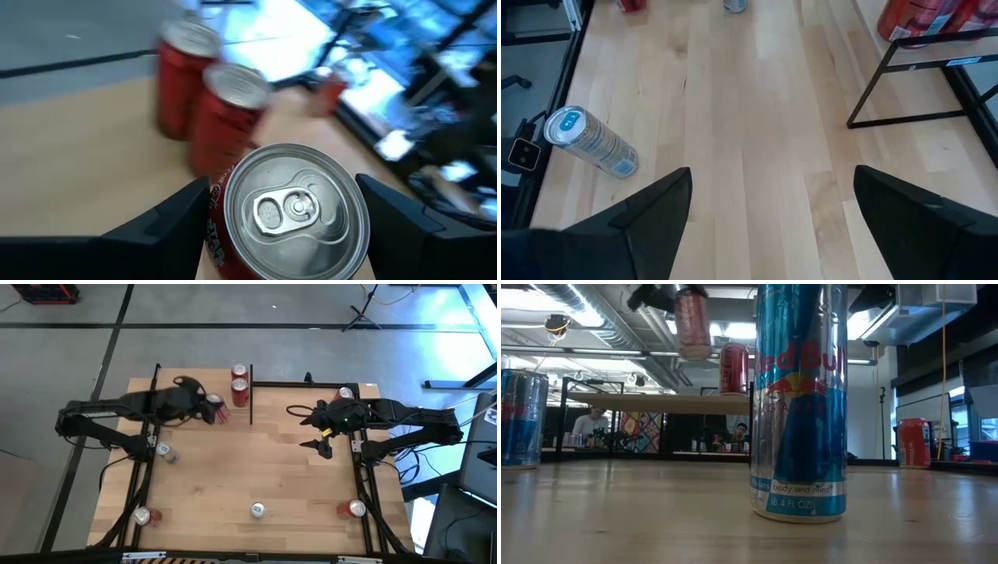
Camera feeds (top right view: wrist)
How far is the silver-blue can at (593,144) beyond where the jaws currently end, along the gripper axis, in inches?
approx. 7.5in
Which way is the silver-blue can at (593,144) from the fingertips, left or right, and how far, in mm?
left 201mm
